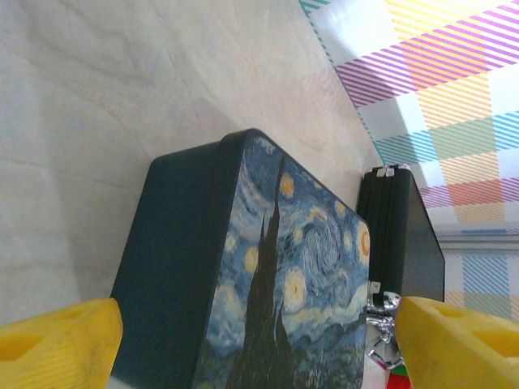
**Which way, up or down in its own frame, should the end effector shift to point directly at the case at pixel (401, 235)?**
Down

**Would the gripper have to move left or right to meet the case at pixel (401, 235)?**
Right

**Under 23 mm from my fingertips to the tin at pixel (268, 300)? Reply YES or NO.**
NO

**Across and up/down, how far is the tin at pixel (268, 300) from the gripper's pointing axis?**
0.5 cm to the right, then 3.7 cm down

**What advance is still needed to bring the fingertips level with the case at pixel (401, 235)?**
Approximately 25.8 cm

